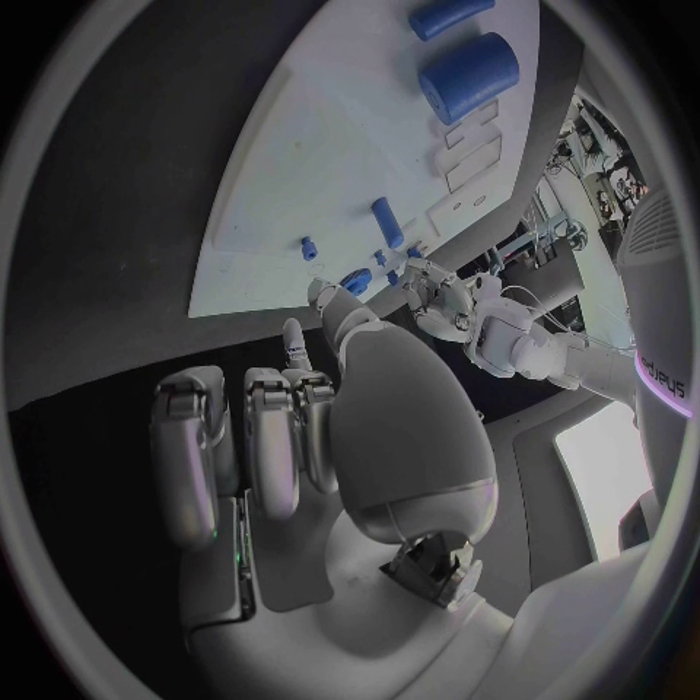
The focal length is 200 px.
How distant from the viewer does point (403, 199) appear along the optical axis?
0.184 metres

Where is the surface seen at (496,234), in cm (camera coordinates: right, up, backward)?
(45.0, 27.4, -44.2)

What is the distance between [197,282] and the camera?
149mm

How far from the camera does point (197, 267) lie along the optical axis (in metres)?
0.137

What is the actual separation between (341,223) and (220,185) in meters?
0.106

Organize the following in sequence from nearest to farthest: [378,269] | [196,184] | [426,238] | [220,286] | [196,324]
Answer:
[196,184] < [220,286] < [196,324] < [426,238] < [378,269]

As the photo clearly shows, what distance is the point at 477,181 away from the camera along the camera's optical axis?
177mm

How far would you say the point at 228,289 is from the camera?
7.27 inches

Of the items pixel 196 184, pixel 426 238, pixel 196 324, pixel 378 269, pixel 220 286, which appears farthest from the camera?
pixel 378 269

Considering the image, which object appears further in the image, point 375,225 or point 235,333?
point 235,333

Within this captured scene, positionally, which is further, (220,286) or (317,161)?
(220,286)

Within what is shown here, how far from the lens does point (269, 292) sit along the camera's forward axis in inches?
9.20

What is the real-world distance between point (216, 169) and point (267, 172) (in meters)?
0.037

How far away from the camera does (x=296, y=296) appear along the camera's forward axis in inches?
11.16

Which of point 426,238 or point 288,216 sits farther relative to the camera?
point 426,238

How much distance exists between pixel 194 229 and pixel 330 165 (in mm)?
106

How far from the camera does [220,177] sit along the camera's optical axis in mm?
92

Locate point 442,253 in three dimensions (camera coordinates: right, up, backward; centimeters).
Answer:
(23.2, 18.3, -41.3)

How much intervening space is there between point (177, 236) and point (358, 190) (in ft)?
0.468

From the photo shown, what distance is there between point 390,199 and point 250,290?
17.0 cm

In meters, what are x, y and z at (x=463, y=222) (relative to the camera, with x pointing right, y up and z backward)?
(0.208, 0.179, -0.281)

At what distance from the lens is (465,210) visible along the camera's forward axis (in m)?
0.241

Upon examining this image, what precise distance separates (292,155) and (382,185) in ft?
0.283
